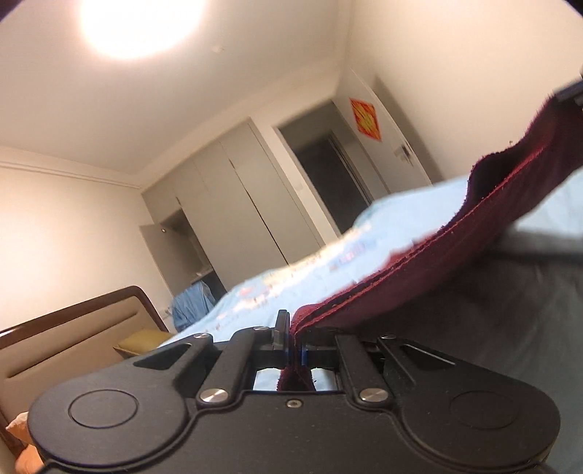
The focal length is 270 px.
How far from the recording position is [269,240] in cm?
304.9

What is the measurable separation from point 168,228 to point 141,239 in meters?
0.625

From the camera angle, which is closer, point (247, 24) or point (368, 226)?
point (368, 226)

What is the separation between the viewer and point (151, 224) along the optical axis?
3.031 metres

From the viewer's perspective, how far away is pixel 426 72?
1.661 meters

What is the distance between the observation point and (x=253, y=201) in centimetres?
303.5

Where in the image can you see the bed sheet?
(321,269)

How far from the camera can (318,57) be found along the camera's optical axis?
105.87 inches

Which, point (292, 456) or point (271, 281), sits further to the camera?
point (271, 281)

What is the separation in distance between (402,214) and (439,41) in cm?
143.5

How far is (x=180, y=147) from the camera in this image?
9.993ft

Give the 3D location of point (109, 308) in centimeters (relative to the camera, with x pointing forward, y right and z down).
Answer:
(165.7, -138.6, 42.9)

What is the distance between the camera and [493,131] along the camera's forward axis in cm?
139.6

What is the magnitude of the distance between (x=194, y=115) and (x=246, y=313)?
2.614 meters

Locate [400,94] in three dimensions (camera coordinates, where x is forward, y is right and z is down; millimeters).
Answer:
(2219, 1007, -1516)

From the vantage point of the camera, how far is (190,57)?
1819 millimetres

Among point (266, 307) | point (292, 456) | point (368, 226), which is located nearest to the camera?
point (292, 456)

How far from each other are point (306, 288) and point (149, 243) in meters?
2.626
